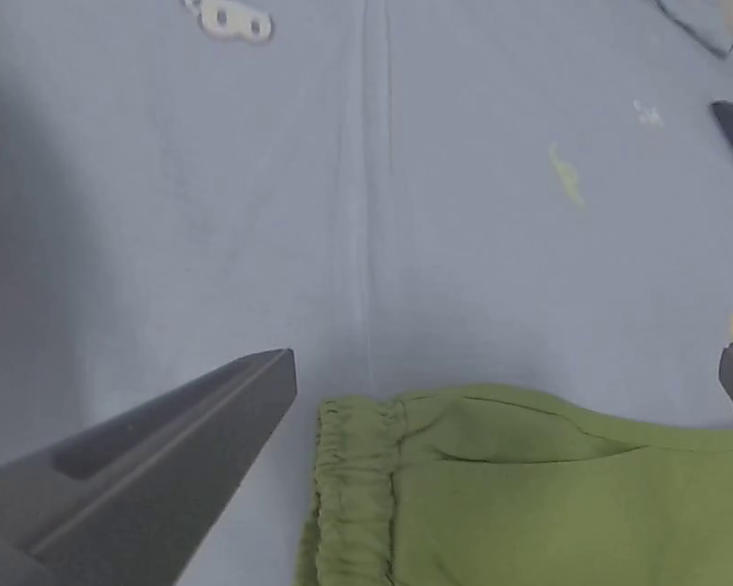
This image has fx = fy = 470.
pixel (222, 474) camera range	8.9 centimetres.
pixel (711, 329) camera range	31.8 centimetres.
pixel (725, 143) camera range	48.1 centimetres.
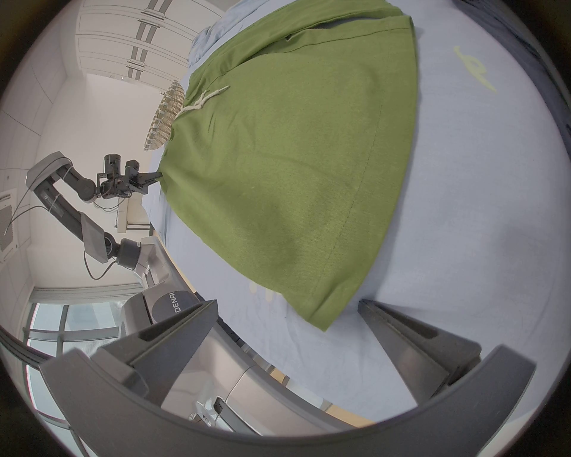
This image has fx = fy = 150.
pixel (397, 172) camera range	6.6 centimetres.
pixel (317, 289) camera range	8.7 centimetres.
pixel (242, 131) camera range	13.2 centimetres.
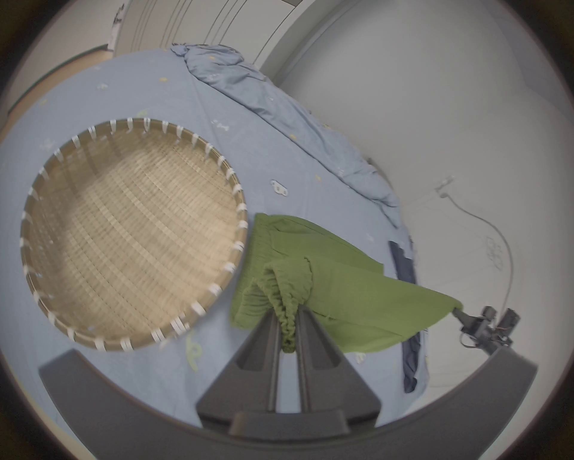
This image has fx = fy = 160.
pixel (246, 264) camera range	22.2 centimetres.
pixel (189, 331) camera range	14.9 centimetres.
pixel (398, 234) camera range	86.1 centimetres.
